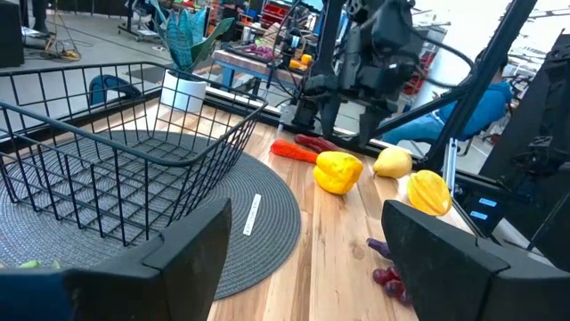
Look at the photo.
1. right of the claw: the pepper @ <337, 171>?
Yes.
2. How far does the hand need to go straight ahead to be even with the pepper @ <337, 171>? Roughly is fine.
Looks like 36 cm.
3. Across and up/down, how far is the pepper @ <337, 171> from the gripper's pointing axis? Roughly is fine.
It's 7 cm to the right and 13 cm down in the gripper's frame.
